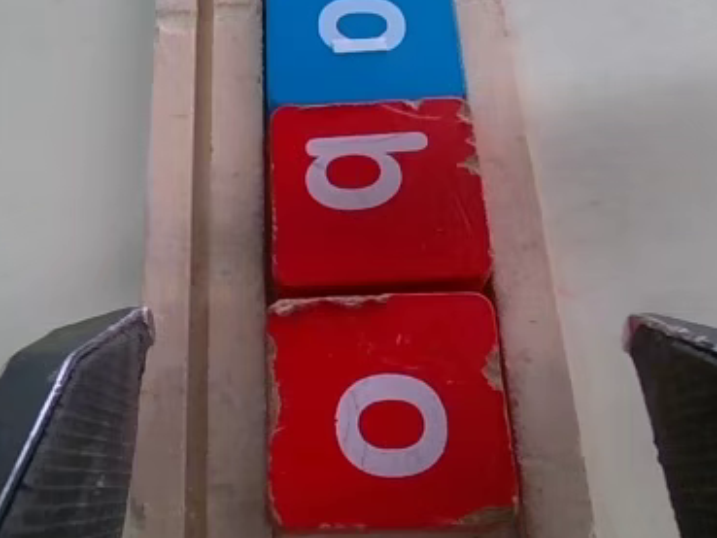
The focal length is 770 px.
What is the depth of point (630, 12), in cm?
14.4
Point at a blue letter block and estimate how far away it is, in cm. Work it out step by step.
Position in the image: (360, 24)
Edges: (267, 33), (455, 23)
Size in pixels = sqrt((455 - 267)**2 + (33 - 23)**2) = 188 px
Real size ~ 3.2 cm
Depth = focal length * real size / size in pixels = 770 * 3.2 / 188 = 13.1 cm
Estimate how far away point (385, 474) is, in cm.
9.8
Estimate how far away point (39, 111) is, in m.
0.137
